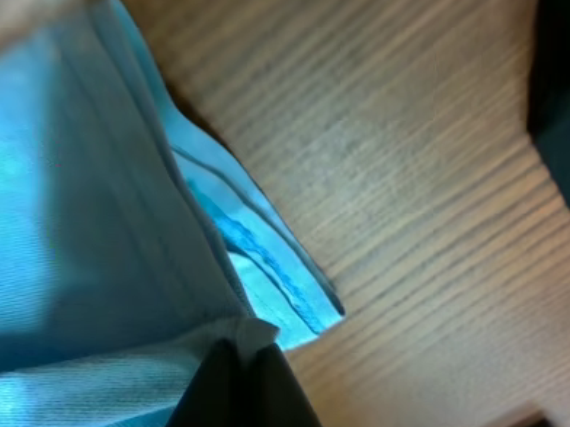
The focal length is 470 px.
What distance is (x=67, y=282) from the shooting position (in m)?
0.139

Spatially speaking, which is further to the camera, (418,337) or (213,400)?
(418,337)

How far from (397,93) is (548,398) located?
0.750 ft

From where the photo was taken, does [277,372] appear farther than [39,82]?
No

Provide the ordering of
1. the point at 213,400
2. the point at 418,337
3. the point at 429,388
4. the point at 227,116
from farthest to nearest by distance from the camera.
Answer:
the point at 429,388
the point at 418,337
the point at 227,116
the point at 213,400

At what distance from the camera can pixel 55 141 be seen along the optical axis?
0.131m

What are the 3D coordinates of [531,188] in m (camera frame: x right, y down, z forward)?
(0.095, -0.010, 0.192)

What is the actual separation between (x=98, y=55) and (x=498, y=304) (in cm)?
20.2

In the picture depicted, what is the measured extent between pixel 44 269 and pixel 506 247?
18.1 centimetres

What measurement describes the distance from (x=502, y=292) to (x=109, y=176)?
7.15 inches

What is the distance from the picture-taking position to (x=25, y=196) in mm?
136

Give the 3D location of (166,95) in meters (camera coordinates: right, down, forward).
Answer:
(-0.035, -0.035, 0.136)

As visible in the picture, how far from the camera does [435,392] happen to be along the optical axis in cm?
26.3

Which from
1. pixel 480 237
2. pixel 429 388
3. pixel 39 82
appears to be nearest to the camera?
pixel 39 82

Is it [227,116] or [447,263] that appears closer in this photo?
[227,116]

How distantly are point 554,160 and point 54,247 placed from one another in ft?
0.583

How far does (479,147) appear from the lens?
0.575 ft

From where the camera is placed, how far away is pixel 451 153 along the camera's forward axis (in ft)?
0.571

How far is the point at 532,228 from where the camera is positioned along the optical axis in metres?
0.205

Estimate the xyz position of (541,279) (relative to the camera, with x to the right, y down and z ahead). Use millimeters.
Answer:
(116, 30, 226)

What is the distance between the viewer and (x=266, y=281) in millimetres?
181

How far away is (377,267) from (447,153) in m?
0.055

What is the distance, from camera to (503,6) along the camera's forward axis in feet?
0.479
